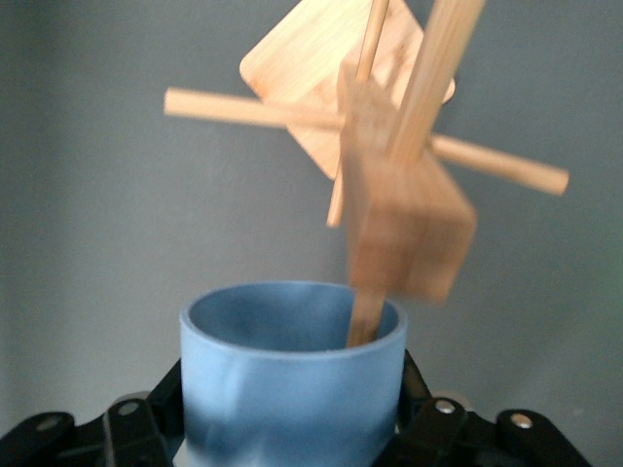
Depth check: which is nearer the camera, the spot at pixel <216, 240> or the spot at pixel <560, 153>? Answer: spot at pixel <560, 153>
What's the depth to the spot at pixel <521, 195>, in cm? No need to be exact. Leave out the unit. Answer: 43
Between the spot at pixel <199, 346> and the spot at pixel <170, 246>, what's closest to the camera? Answer: spot at pixel <199, 346>
Estimate the camera's range to the spot at pixel <116, 90>. Give it in cm. No need to be exact. Leave out the unit. Answer: 40
Tell me how far into the scene the spot at pixel <601, 121> sits, measured from the camera. Give it in cm. No need to be exact. Leave out the unit. Answer: 39
What's the straight distance from the spot at pixel <216, 240> over to the spot at pixel <116, 90>, in cm? No need to be exact. Leave out the unit. Answer: 20
